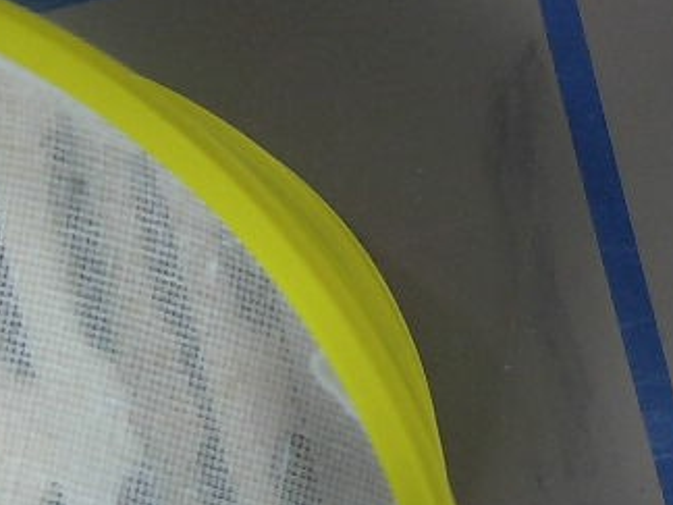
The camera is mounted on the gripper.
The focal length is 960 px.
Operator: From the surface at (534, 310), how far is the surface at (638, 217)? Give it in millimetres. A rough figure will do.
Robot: 38
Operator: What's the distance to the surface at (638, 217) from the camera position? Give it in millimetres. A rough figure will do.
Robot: 254
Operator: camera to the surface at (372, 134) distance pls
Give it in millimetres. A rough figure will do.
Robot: 256
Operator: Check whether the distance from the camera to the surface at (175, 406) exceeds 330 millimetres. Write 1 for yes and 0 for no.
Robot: 0
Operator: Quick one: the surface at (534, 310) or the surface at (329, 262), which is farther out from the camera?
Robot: surface at (534, 310)
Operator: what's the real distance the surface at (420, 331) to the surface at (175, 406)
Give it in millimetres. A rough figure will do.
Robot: 100
